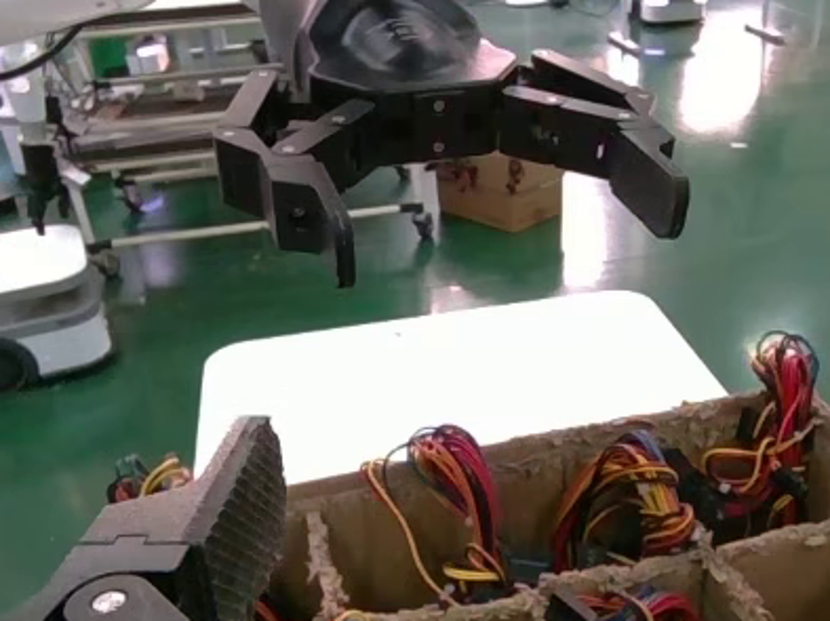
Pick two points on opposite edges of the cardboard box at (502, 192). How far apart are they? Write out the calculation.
Actual size: about 40.6 cm
Opposite edges: (439, 192), (561, 192)
Size in the image = 561 - 439 = 122 px
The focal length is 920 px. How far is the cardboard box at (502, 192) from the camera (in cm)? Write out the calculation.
Depth = focal length * actual size / size in the image = 920 * 40.6 / 122 = 306.2 cm
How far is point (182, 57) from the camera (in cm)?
396.9
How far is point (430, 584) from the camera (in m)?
0.462
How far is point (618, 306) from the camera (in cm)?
117.0
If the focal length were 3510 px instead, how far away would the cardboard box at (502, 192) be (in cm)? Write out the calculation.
Depth = focal length * actual size / size in the image = 3510 * 40.6 / 122 = 1168.1 cm
